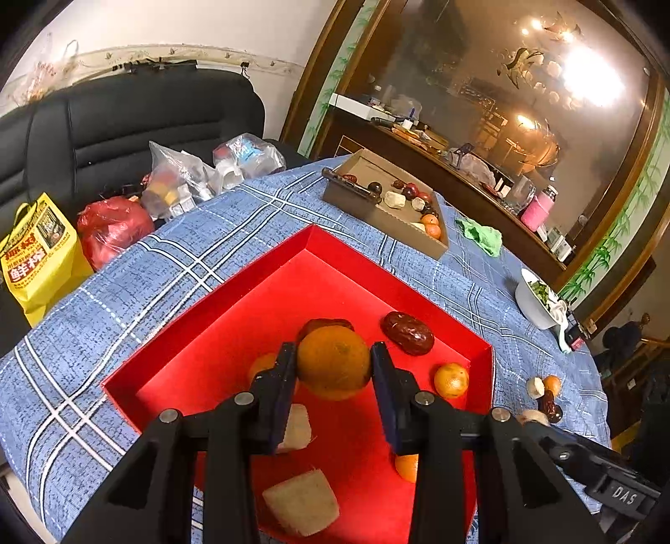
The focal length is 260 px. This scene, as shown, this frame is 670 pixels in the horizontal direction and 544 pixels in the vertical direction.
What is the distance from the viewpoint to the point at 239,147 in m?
0.76

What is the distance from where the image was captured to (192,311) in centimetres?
14.2

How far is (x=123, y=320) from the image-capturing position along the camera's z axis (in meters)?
0.13

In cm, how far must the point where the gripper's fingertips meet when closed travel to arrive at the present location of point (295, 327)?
8.0

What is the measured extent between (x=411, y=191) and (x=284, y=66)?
125.2 cm

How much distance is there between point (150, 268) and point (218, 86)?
1.02m

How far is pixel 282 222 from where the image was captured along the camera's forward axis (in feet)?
0.96

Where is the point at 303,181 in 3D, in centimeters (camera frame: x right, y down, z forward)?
(-4.7, -15.2, 36.8)

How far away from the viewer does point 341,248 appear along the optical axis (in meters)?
0.26

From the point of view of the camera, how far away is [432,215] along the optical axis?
436 millimetres

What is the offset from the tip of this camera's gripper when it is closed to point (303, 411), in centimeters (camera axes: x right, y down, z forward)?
(-1.7, 4.0, 0.4)

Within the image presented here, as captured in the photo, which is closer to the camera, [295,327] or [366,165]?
[295,327]

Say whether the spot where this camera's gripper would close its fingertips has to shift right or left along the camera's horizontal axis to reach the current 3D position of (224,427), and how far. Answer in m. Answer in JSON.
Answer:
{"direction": "left", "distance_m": 0.032}

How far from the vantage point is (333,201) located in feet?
1.17

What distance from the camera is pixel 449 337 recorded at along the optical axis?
25.3 cm

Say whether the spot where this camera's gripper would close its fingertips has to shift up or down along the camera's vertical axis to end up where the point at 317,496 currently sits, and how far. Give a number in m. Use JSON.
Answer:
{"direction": "down", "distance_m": 0.073}

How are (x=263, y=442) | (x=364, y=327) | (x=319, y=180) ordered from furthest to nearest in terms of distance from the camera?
(x=319, y=180)
(x=364, y=327)
(x=263, y=442)

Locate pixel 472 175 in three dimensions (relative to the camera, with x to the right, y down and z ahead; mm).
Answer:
(581, -450, 906)

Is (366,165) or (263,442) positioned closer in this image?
(263,442)

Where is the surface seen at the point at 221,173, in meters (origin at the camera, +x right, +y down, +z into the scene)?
(-0.390, -0.376, 0.770)

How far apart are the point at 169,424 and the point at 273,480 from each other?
3.69 inches

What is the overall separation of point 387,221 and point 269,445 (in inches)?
13.14

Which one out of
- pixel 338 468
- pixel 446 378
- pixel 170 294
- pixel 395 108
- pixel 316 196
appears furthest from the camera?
pixel 395 108

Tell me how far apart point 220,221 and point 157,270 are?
9.6 cm

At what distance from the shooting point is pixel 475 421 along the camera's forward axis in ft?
0.22

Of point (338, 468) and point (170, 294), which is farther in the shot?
point (170, 294)

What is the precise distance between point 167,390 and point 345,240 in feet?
0.79
